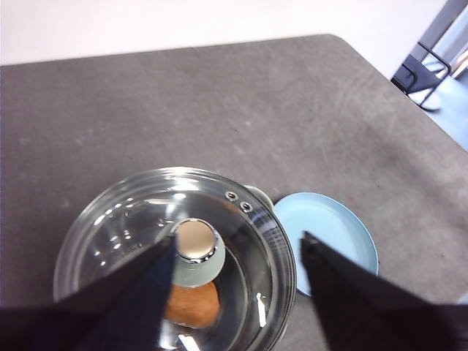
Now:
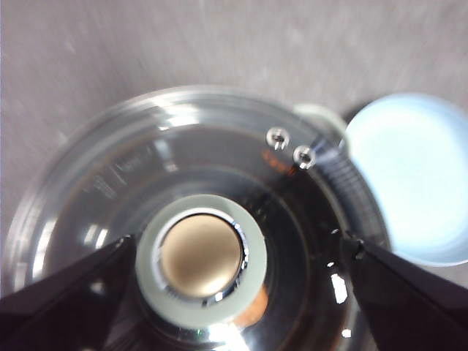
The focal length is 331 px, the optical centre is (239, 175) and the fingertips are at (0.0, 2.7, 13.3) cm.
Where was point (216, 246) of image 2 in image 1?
[201, 237]
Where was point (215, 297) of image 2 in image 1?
[197, 260]
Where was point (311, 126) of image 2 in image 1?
[251, 193]
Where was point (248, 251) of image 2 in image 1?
[217, 244]
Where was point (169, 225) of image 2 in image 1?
[178, 224]
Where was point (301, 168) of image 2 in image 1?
[244, 211]
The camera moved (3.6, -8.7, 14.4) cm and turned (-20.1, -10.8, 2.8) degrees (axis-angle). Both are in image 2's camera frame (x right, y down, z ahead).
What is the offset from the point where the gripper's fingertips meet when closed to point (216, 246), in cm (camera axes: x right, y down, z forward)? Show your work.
Same point in image 1: (201, 237)
Lens distortion: small
Without the rotation = (201, 237) rotated by (20.1, 10.8, -2.8) degrees = (264, 120)
Shift in y = 120 - 246 = -126 px
Pixels from centre = 120 - 175 = -55 px
Depth = (focal length * move down - pixels from centre * move ahead) / shift = (331 * (-8.7) - (-55) * 14.4) / (-126) = (-2879.7 - (-792)) / (-126) = -2087.7 / (-126) = 16.6 cm
Right of the camera = (x - centre x) * depth / focal length = (216 - 239) * 16.6 / 331 = -1.2 cm
Down from the camera = (y - centre y) * depth / focal length = (246 - 175) * 16.6 / 331 = 3.6 cm
From the fingertips = (right, down, depth) - fingertips = (-1.2, 3.6, 16.6) - (0.0, 2.7, 13.3) = (-1.2, 0.9, 3.3) cm
Between the fingers? no
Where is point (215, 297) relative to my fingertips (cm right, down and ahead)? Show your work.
Same point in image 1: (197, 260)
Lens distortion: small
Without the rotation = (197, 260) rotated by (20.1, 10.8, -2.8) degrees = (262, 142)
Shift in y = 142 - 297 = -155 px
Pixels from centre = 142 - 175 = -33 px
Depth = (focal length * move down - pixels from centre * move ahead) / shift = (331 * (-8.7) - (-33) * 14.4) / (-155) = (-2879.7 - (-475.2)) / (-155) = -2404.5 / (-155) = 15.5 cm
Right of the camera = (x - centre x) * depth / focal length = (215 - 239) * 15.5 / 331 = -1.1 cm
Down from the camera = (y - centre y) * depth / focal length = (297 - 175) * 15.5 / 331 = 5.7 cm
From the fingertips = (right, down, depth) - fingertips = (-1.1, 5.7, 15.5) - (0.0, 2.7, 13.3) = (-1.1, 3.0, 2.2) cm
Between the fingers? no
